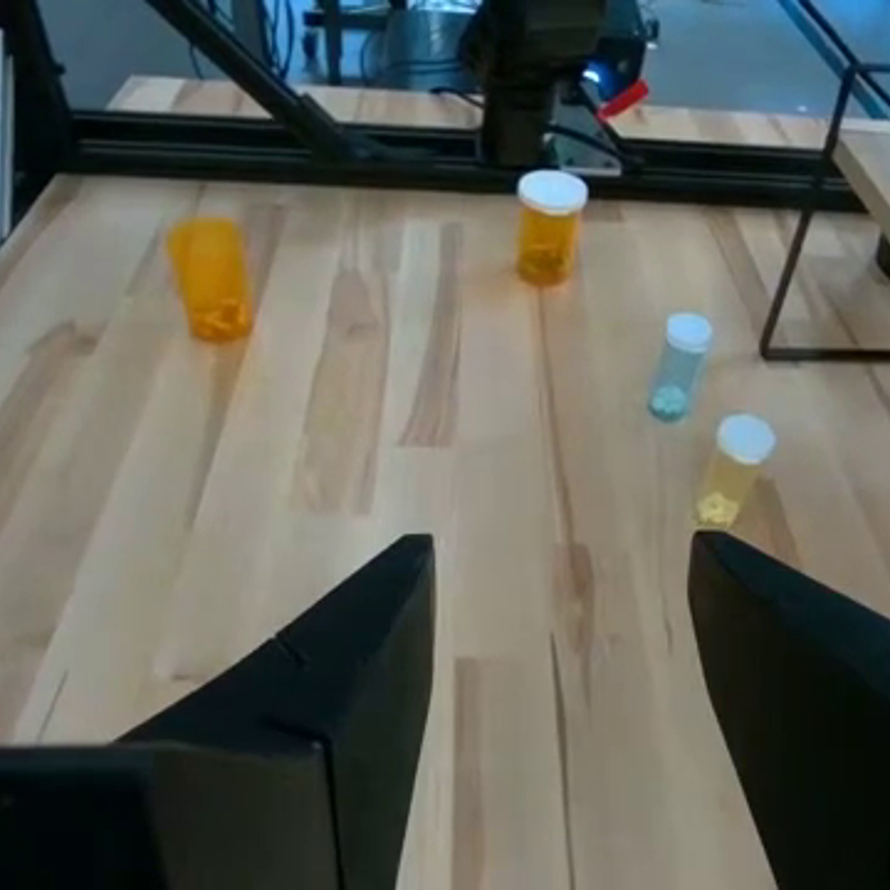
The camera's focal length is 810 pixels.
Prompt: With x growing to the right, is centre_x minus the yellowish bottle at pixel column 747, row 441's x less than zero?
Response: yes

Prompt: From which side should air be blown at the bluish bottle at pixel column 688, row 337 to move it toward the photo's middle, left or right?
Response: right

